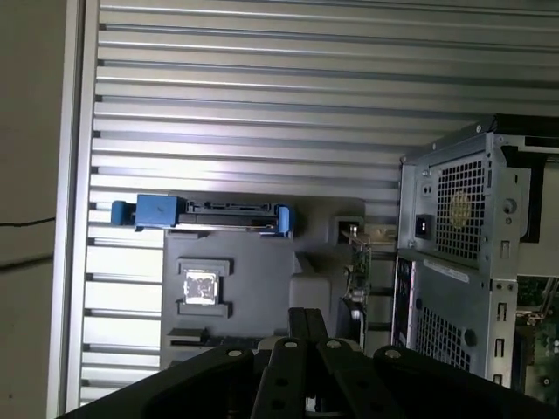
Q1. What distance is the square silver processor chip located at (203, 283) from the camera at?
A1. 14.2 inches.

Q2. The square silver processor chip located at (203, 283) width?
A2. 1.4 inches.

